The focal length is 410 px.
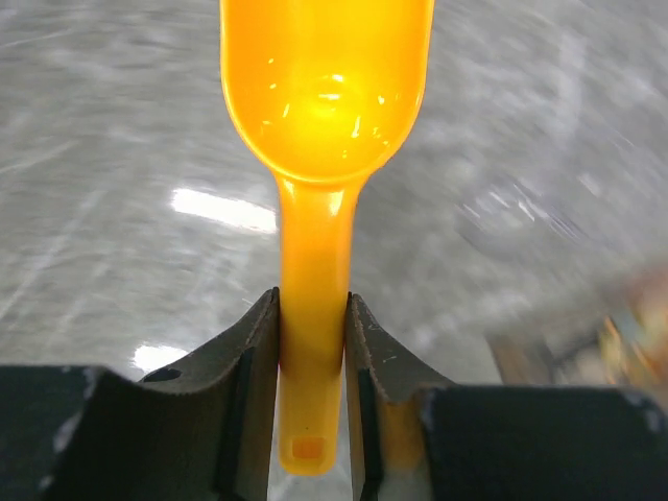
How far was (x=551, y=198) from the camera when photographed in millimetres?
331

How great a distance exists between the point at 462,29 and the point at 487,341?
9.91 inches

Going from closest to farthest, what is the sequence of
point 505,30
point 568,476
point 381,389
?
point 568,476
point 381,389
point 505,30

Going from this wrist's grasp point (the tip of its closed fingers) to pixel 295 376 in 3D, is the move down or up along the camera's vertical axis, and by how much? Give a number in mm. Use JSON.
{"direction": "down", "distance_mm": 23}

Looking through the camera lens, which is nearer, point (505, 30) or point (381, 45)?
point (381, 45)

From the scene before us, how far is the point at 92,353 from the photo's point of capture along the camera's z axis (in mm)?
290

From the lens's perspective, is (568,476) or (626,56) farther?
(626,56)

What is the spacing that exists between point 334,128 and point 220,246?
0.669ft

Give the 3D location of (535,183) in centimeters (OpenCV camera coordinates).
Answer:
(16.5, -5.7, 33.0)

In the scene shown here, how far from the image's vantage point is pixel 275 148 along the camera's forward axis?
0.118 m

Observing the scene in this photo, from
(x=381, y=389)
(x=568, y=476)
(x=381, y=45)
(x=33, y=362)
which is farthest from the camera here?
(x=33, y=362)

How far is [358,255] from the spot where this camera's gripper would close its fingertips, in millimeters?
166

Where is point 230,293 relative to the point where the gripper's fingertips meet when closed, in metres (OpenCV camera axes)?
(-0.070, 0.012, 0.153)

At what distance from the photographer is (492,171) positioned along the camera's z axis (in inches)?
12.86

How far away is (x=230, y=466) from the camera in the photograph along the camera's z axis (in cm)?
6.9

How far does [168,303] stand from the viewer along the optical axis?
0.297 meters

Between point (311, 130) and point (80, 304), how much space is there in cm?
25.5

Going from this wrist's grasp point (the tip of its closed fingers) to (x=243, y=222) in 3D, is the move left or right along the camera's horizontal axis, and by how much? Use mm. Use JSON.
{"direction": "left", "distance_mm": 60}

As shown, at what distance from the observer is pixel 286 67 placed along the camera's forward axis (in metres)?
0.116

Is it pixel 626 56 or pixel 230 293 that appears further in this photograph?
pixel 626 56

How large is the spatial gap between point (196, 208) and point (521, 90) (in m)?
0.276

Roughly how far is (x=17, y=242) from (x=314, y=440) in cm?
27.1

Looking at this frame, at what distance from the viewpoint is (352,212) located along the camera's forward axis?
0.416 ft

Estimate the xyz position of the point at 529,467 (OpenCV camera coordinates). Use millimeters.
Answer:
(15, 16, 30)

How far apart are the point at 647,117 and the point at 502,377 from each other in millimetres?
253

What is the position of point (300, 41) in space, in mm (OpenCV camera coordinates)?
(-9, -60, 115)

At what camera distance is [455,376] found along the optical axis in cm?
31.8
